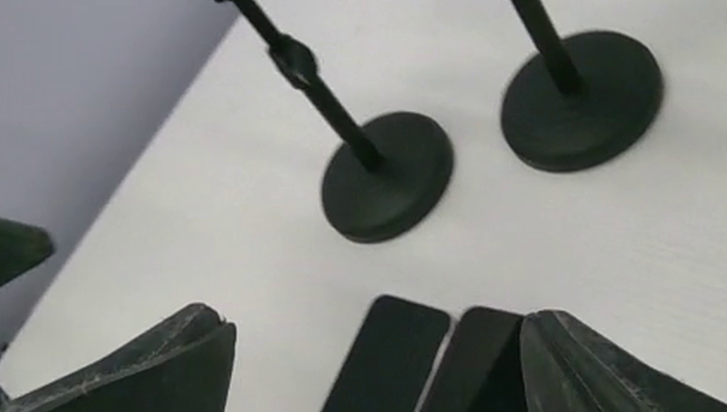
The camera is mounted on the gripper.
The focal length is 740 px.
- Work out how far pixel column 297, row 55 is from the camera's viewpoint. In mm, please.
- About 462 millimetres from the camera.
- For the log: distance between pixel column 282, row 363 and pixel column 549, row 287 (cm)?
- Around 20.3 centimetres, point to point.
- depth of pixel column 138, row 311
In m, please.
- That's 0.659 metres.
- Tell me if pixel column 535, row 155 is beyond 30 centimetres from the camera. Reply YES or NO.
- YES.
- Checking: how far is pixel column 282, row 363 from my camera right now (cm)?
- Around 53.5 centimetres.
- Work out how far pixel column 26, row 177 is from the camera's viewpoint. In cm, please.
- About 77.8 centimetres from the camera.
